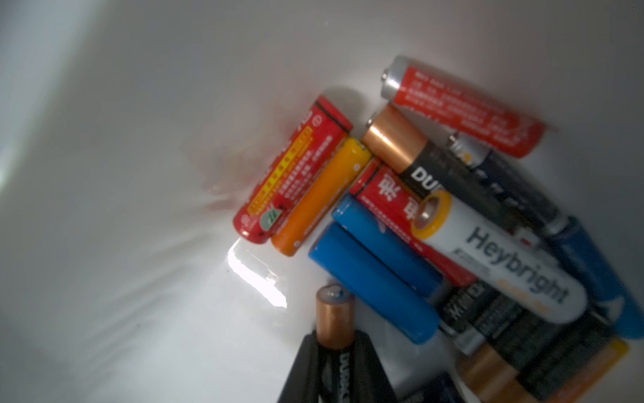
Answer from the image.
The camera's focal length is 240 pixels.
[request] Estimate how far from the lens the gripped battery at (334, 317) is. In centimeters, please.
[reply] about 8.3 cm
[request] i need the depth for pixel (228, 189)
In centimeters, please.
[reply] about 9.3 cm
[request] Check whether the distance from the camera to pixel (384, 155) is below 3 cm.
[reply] no
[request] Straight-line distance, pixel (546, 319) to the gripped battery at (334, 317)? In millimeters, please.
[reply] about 69 mm
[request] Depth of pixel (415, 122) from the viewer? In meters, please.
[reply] about 0.077 m
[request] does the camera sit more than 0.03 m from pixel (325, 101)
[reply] yes
